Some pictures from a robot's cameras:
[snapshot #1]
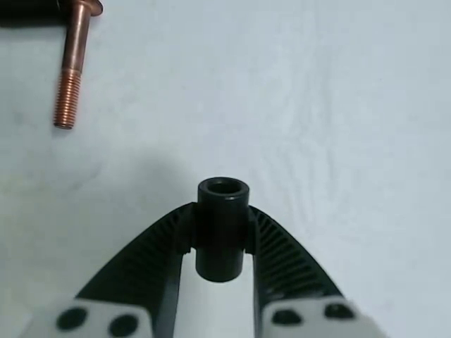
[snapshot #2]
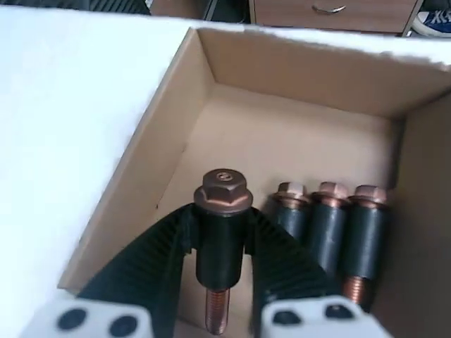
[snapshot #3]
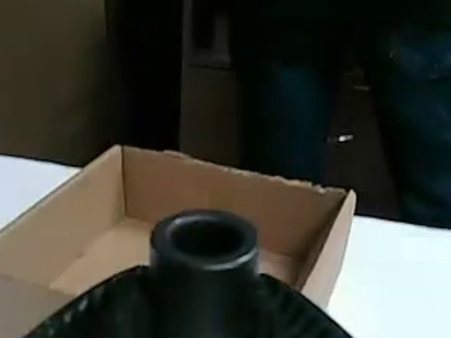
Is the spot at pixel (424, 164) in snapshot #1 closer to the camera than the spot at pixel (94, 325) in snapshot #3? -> No
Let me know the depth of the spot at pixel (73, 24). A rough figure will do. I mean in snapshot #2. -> 29 centimetres
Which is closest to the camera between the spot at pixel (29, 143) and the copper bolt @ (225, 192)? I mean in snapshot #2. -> The copper bolt @ (225, 192)
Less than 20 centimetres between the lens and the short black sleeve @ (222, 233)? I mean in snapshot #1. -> Yes
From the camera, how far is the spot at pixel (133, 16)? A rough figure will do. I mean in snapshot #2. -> 29 centimetres
